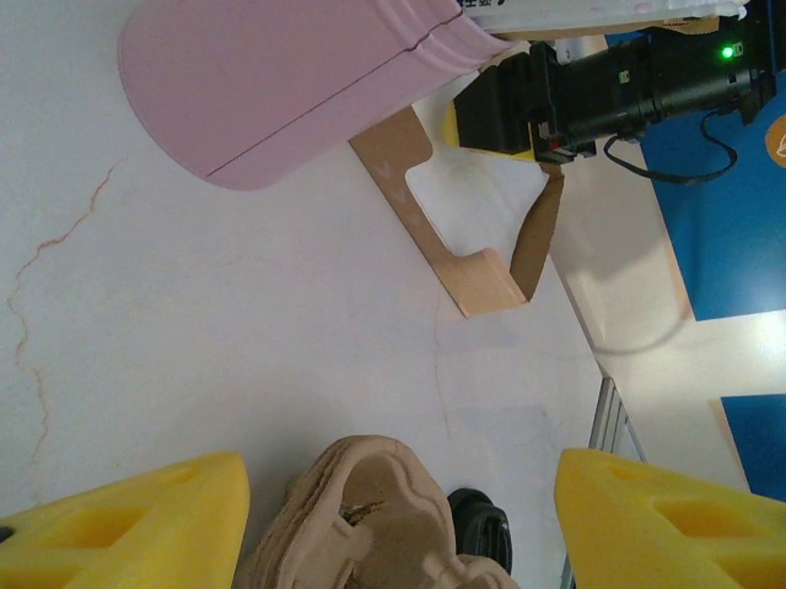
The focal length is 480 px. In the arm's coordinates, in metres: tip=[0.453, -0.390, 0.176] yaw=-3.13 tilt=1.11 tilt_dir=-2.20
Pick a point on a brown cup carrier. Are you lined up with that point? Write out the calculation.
Brown cup carrier: pixel (364, 520)
Where the gripper would land, going straight down: (103, 474)
Offset right in the picture ≈ 0.128 m
Offset up in the picture ≈ -0.024 m
Picture right, in the arm's axes = (cos(yaw), sin(yaw)) = (cos(-3.13), sin(-3.13)) = (-1.000, -0.012)
Picture up, in the arm's axes = (-sin(yaw), cos(yaw)) = (0.012, -1.000)
Move = offset right × picture right + offset up × picture up = 0.128 × (-1.000, -0.012) + (-0.024) × (0.012, -1.000) = (-0.128, 0.022) m
Target = tip + move = (0.453, -0.390) + (-0.128, 0.022) = (0.325, -0.368) m
Distance to move = √((-0.128)² + 0.022²) = 0.130 m
Lined up (within 0.02 m)? 0.130 ≥ 0.02, so no
